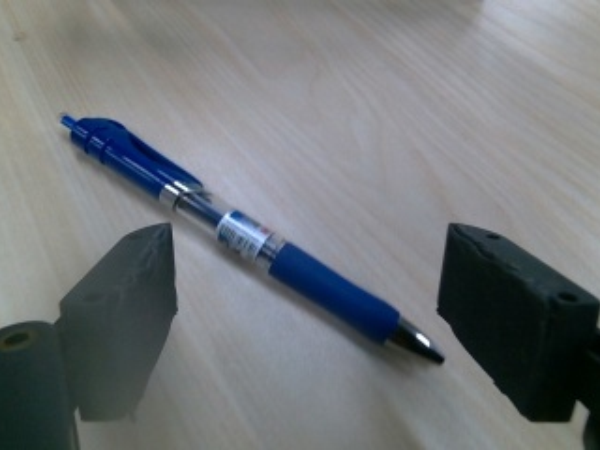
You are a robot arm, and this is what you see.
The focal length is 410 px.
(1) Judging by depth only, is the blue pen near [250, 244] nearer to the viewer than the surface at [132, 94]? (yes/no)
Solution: yes
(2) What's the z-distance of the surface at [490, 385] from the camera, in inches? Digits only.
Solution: 4.8
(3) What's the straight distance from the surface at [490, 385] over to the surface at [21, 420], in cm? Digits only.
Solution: 11.8
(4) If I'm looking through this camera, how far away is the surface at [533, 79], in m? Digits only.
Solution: 0.195
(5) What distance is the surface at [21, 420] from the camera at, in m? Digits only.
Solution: 0.045
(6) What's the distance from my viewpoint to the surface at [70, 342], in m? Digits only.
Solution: 0.061
